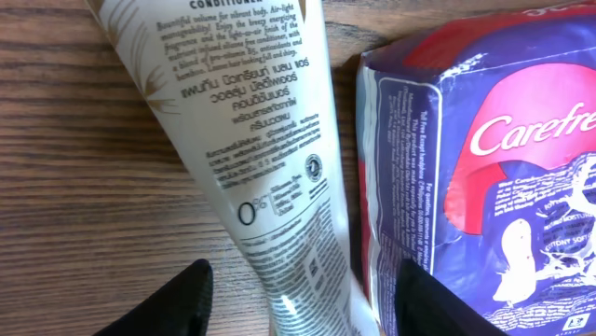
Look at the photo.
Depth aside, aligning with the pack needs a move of 1.7 inches to the right and 2.2 inches up.
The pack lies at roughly 2.7 inches from the camera.
